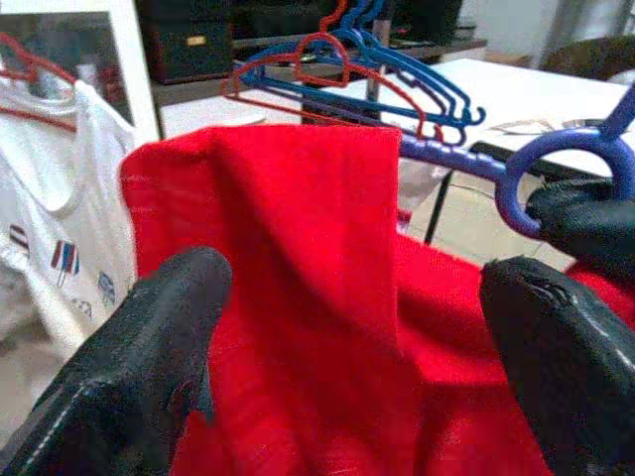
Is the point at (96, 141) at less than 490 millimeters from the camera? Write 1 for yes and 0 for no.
1

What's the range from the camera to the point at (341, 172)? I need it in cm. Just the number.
15.0

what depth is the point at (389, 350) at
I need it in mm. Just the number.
160

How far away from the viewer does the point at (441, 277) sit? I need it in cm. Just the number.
15.9

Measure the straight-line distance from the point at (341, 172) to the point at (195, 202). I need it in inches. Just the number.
2.9

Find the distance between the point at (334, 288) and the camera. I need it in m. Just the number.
0.158

